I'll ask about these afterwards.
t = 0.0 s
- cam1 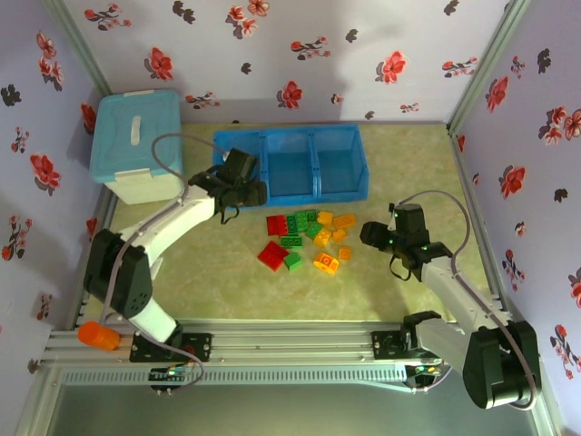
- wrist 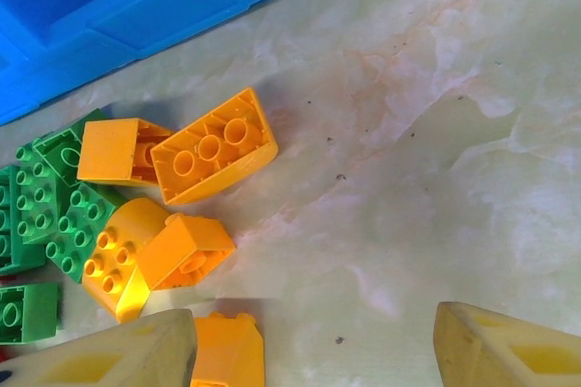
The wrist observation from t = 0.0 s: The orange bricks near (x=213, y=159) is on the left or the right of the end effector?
That's left.
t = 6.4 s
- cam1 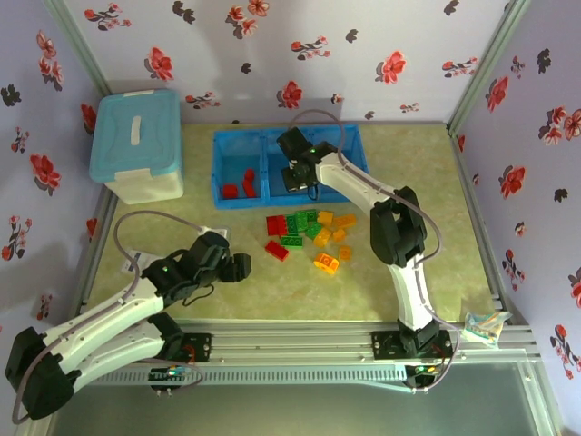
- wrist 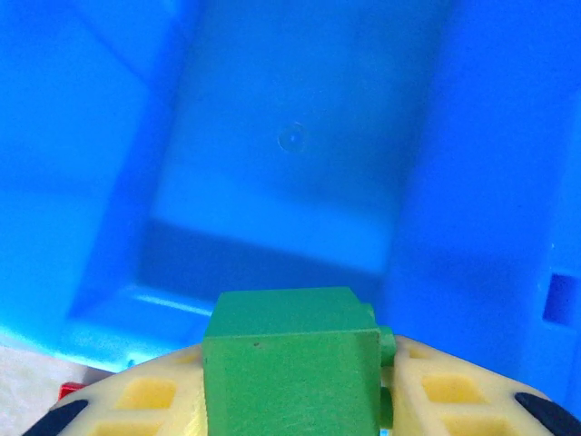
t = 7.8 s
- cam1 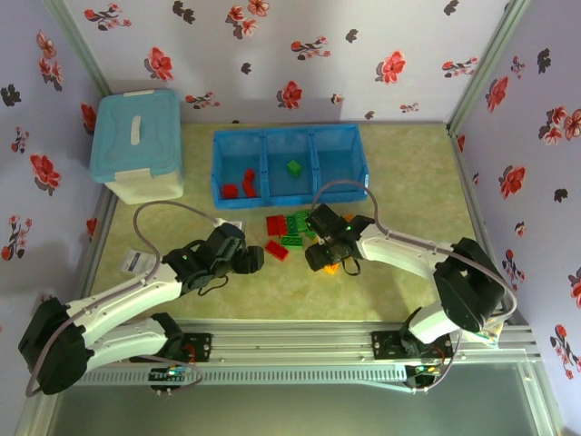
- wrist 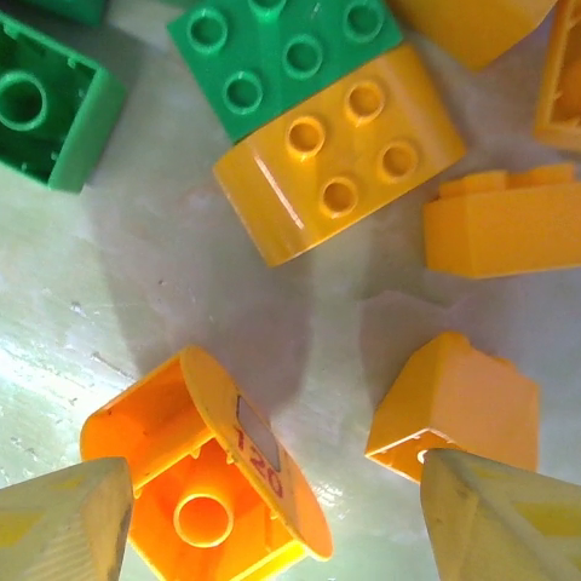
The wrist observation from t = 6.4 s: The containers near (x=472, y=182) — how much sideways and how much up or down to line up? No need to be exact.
Jog 6 cm right and 3 cm up.
